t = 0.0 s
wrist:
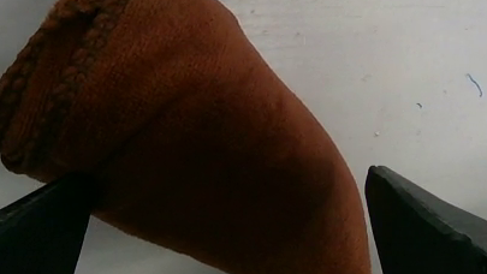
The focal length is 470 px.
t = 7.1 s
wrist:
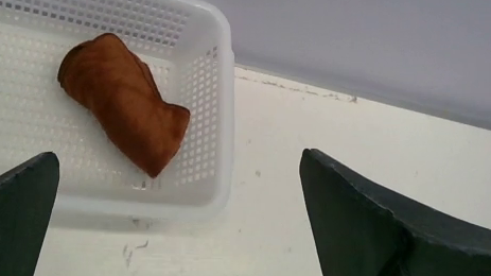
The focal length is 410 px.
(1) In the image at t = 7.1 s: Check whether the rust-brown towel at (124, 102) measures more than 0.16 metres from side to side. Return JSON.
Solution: {"answer": false}
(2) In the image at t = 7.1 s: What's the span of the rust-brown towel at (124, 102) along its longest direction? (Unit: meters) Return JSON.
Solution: {"answer_m": 0.167}
